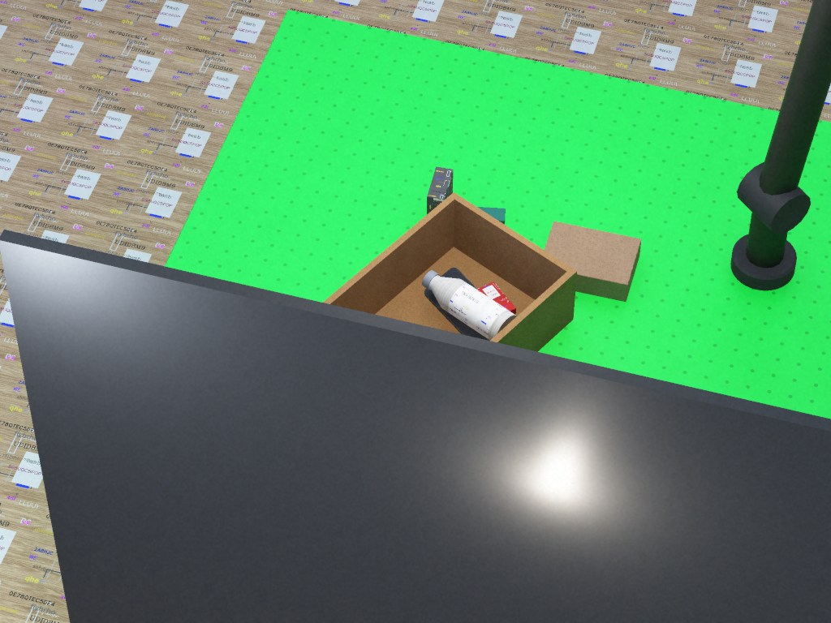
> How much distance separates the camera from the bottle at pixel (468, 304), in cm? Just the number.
402
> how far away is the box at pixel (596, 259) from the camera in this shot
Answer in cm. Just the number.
415
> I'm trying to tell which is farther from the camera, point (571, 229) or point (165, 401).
point (571, 229)
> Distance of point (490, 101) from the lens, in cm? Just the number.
445
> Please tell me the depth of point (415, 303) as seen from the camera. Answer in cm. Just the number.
415
